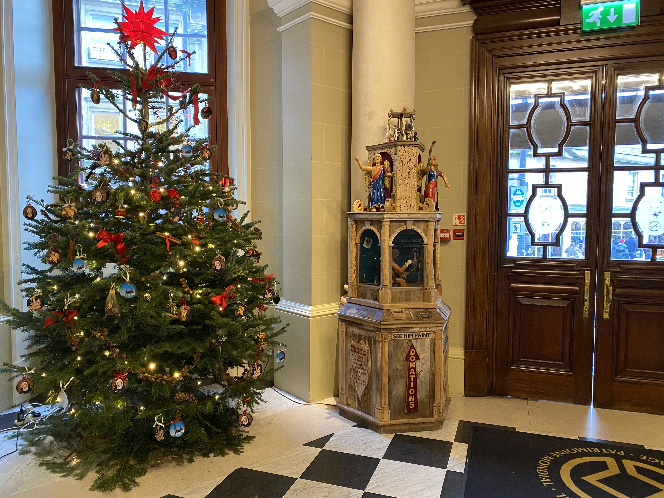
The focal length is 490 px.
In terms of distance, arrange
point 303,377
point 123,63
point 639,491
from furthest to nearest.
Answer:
point 303,377 > point 123,63 > point 639,491

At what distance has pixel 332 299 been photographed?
12.4ft

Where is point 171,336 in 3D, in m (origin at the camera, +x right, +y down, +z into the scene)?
(-0.88, 0.48, 2.71)

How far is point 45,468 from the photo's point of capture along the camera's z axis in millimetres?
2674

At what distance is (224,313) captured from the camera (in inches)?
111

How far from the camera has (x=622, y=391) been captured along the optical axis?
3.55m

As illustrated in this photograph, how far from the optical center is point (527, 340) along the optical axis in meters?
3.77

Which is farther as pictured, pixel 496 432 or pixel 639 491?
pixel 496 432

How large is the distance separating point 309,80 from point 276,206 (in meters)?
1.02

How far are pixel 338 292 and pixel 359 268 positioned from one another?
0.51 m

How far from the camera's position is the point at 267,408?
3535mm

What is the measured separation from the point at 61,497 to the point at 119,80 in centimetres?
231

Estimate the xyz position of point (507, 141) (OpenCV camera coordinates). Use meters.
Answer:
(1.32, -0.81, 3.71)

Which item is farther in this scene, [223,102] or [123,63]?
[223,102]

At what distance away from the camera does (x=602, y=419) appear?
338 cm

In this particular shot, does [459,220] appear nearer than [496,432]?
No

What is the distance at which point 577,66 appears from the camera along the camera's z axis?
11.6ft

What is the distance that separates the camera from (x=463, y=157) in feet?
12.3

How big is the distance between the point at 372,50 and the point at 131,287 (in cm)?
227

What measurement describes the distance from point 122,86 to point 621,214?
3396 mm

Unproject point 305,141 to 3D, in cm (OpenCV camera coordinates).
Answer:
(-20, -79, 363)

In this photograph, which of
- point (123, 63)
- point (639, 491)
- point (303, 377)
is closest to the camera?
point (639, 491)

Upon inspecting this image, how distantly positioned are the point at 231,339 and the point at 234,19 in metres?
2.68
